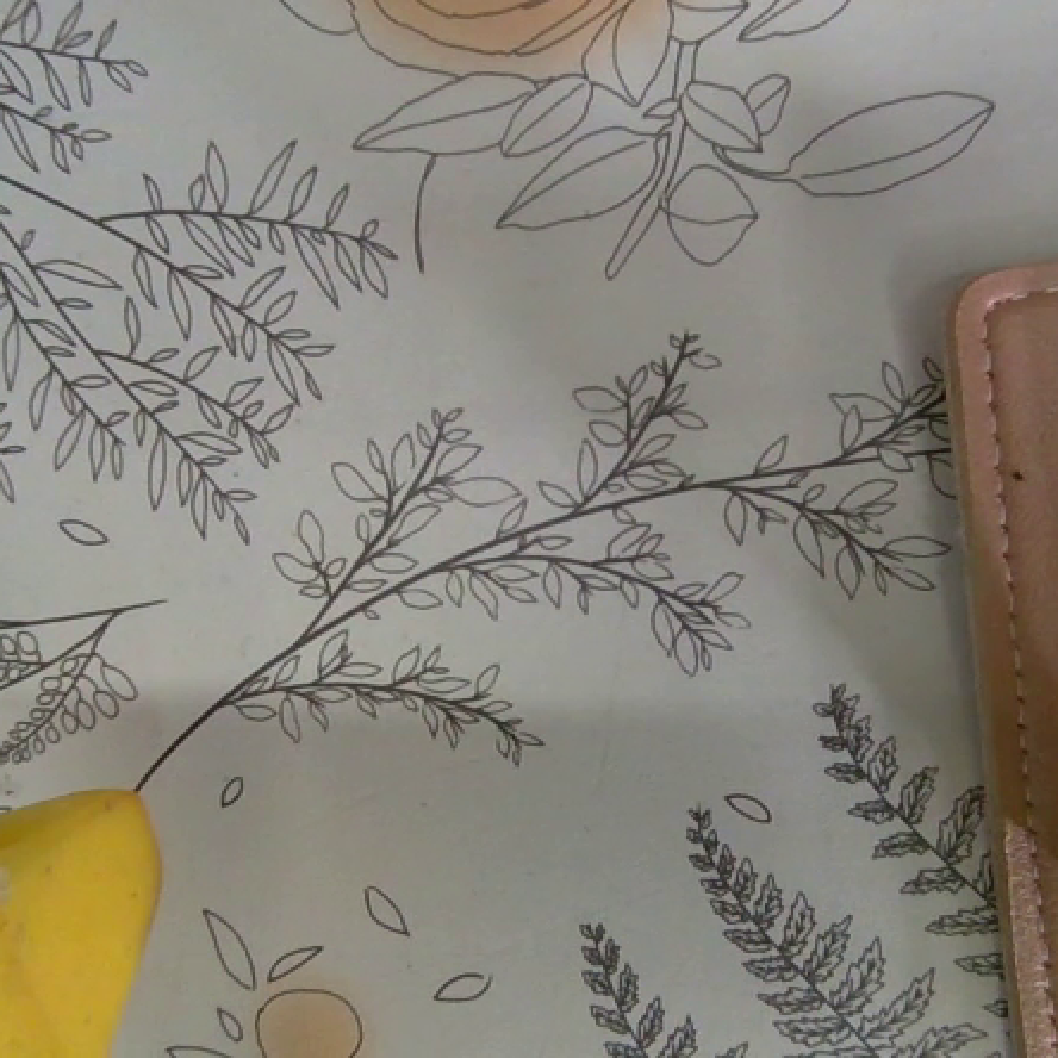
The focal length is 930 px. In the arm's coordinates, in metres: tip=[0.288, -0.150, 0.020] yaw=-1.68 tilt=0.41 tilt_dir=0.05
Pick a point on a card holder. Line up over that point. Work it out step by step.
Card holder: at (1042, 349)
Going straight down, the gripper lands at: (618, 799)
Error right in the picture: about 0.042 m
Error up in the picture: about 0.047 m
Picture right, in the arm's axes = (cos(yaw), sin(yaw)) = (cos(-1.68), sin(-1.68)) = (-0.109, -0.994)
Picture up, in the arm's axes = (-sin(yaw), cos(yaw)) = (0.994, -0.109)
Move = error right * picture right + error up * picture up = 0.042 * (-0.109, -0.994) + 0.047 * (0.994, -0.109) = (0.042, -0.047) m
Target = tip + move = (0.288, -0.150) + (0.042, -0.047) = (0.330, -0.197) m
Length of the move = sqrt(0.042^2 + (-0.047)^2) = 0.063 m
Lined up before moving (within 0.02 m)? 0.063 >= 0.02, so no
